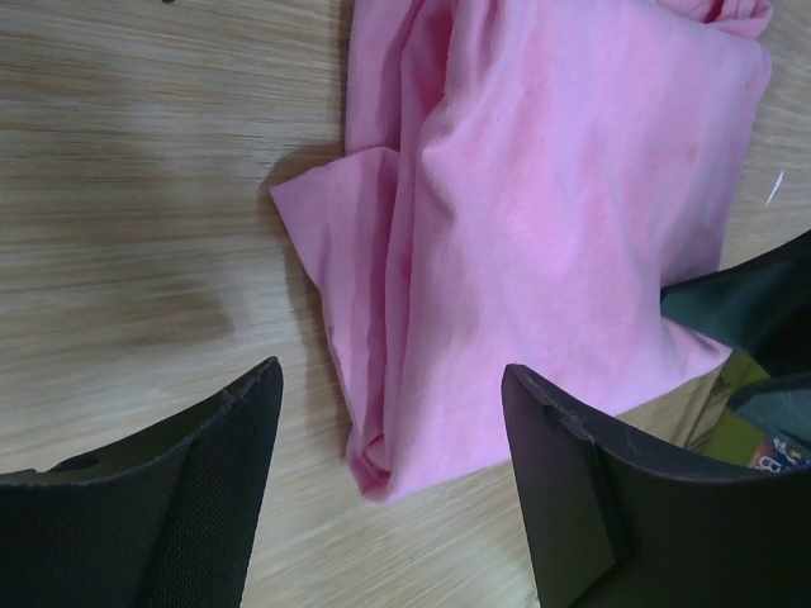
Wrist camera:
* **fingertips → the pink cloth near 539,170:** 8.3 centimetres.
